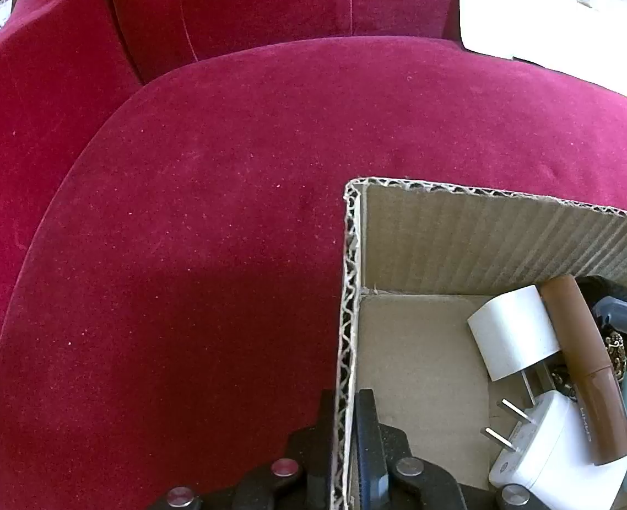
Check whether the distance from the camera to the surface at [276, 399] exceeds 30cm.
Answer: No
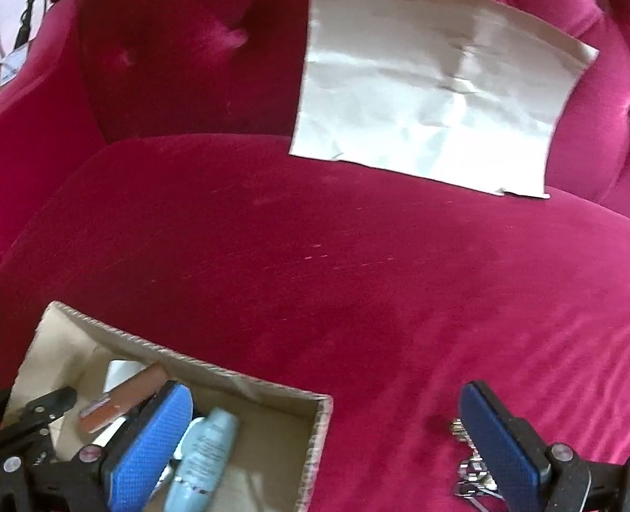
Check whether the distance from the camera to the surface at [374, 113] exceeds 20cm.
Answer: Yes
